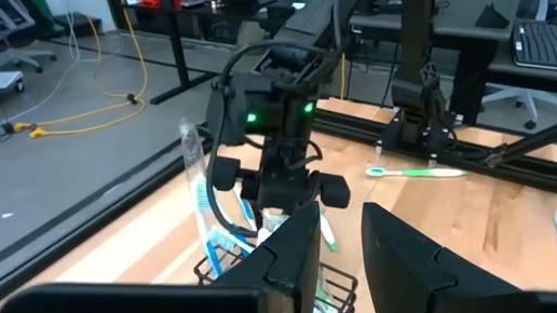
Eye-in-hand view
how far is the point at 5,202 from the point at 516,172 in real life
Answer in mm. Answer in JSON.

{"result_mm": 2440}

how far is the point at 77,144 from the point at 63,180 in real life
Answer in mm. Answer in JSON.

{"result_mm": 450}

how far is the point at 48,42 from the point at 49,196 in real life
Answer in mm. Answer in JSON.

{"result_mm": 3638}

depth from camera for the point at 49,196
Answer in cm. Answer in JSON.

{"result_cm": 206.7}

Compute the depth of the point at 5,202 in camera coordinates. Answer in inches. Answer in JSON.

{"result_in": 80.9}

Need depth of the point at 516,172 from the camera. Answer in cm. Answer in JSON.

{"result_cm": 59.2}

